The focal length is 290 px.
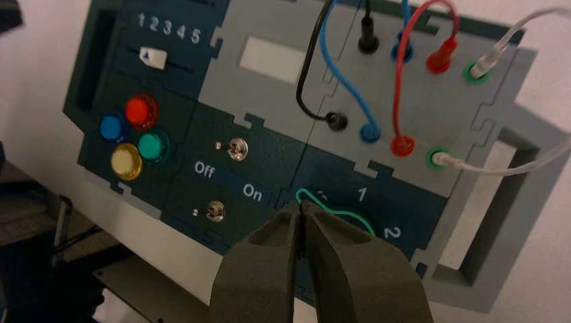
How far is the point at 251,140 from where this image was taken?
0.216 m

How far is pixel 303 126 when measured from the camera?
204 millimetres

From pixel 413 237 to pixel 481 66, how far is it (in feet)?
0.354

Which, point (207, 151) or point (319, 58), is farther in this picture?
point (207, 151)

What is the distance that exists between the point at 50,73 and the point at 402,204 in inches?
18.13

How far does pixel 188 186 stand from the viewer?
0.234 metres

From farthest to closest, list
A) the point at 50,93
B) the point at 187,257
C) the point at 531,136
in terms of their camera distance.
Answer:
the point at 50,93, the point at 187,257, the point at 531,136

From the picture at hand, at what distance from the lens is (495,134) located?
0.168 m

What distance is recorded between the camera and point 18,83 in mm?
401

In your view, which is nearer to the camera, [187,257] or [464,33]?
[464,33]

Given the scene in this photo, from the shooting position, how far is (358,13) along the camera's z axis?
0.191 meters

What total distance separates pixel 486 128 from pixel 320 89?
4.13 inches

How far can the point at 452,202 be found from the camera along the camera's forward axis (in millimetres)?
176

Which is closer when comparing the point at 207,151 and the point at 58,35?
the point at 207,151

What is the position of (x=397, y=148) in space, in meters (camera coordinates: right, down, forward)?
(0.073, -0.009, 0.183)

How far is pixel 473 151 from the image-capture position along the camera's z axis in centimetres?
17.2

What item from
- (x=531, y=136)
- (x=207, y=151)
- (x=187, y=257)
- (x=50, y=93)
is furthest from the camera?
(x=50, y=93)

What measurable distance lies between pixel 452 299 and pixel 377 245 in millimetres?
141

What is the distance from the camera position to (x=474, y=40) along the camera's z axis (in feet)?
0.561

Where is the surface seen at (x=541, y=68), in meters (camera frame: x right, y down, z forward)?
(0.205, -0.075, 0.226)

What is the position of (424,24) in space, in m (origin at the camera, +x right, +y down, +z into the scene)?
(0.089, -0.087, 0.179)

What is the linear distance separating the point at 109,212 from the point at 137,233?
0.050m

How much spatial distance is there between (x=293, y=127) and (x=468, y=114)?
11.0cm
